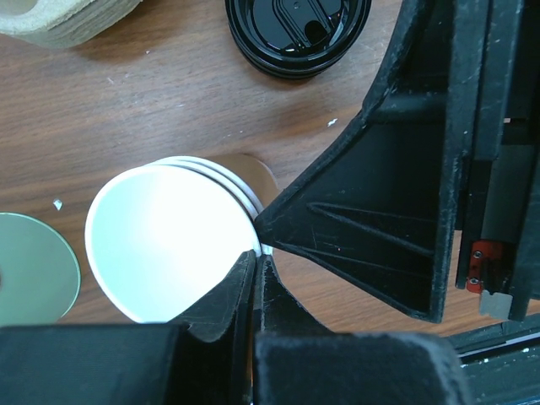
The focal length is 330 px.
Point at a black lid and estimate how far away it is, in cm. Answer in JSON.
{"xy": [291, 38], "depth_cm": 22.0}
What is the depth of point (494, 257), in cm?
9.4
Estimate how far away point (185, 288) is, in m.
0.164
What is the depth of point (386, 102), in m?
0.079
